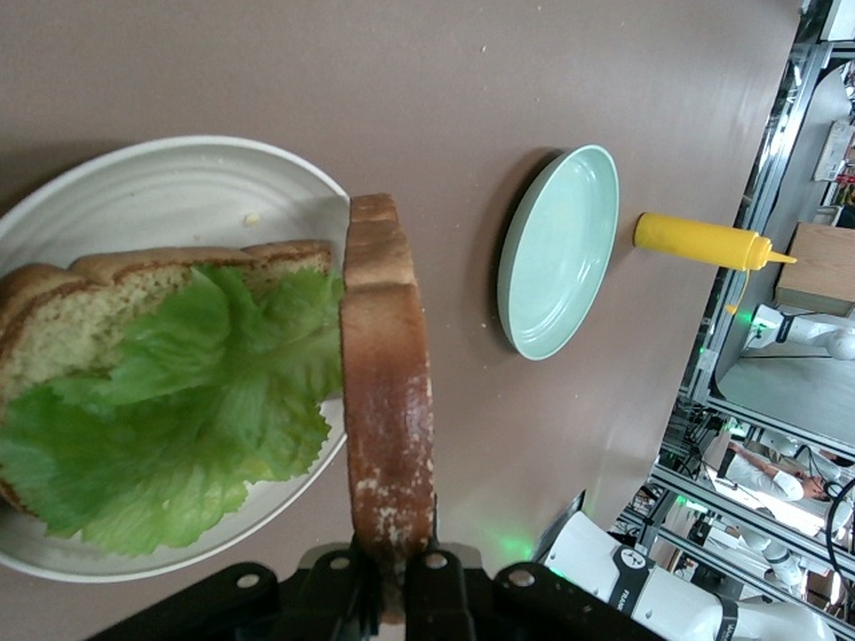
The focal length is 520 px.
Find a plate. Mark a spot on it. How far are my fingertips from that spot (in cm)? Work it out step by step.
Where the fingertips would meet: pixel (399, 521), depth ~ 16.4 cm
Plate: pixel (559, 239), depth ~ 50.4 cm
Ahead = object depth - fingertip depth = 50.4 - 16.4 = 34.0 cm
Right of the fingertips ~ 13.4 cm
Down from the fingertips ~ -14.6 cm
Distance = sqrt(ahead**2 + right**2 + down**2) = sqrt(34.0**2 + 13.4**2 + (-14.6)**2) = 39.4 cm
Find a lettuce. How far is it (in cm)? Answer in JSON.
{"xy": [131, 457], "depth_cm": 20.1}
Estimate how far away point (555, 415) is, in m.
0.68
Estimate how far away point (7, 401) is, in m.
0.17
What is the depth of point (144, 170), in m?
0.19
